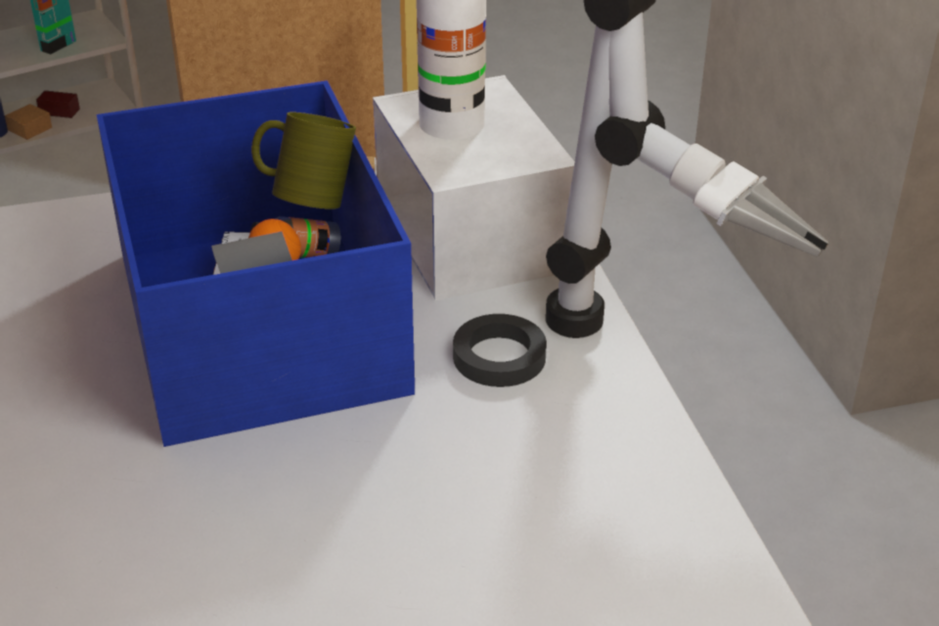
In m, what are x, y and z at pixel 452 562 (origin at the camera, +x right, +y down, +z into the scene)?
(-0.018, 0.261, 1.427)

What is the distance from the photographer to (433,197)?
1.69m

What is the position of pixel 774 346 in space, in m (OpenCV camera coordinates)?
(0.649, 0.072, 2.915)

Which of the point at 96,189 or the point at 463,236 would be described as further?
the point at 96,189

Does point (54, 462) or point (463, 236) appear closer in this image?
point (54, 462)

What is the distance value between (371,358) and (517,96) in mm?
498

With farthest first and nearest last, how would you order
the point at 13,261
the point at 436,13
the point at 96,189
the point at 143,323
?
1. the point at 96,189
2. the point at 13,261
3. the point at 436,13
4. the point at 143,323

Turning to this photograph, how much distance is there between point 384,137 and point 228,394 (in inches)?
20.62

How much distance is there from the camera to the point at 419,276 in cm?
183.4

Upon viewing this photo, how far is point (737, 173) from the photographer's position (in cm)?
151.6

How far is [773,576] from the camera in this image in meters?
1.41

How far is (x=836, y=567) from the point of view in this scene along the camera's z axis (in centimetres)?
241.8

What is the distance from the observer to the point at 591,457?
1.55 metres

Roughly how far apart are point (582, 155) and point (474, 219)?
0.21 metres

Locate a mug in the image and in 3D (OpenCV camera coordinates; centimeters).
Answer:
(308, 158), at (-19.5, -18.6, 165.5)

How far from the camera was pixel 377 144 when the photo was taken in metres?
1.92

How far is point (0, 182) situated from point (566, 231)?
2.21 meters

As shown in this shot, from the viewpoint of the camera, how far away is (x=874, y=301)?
257.0 centimetres
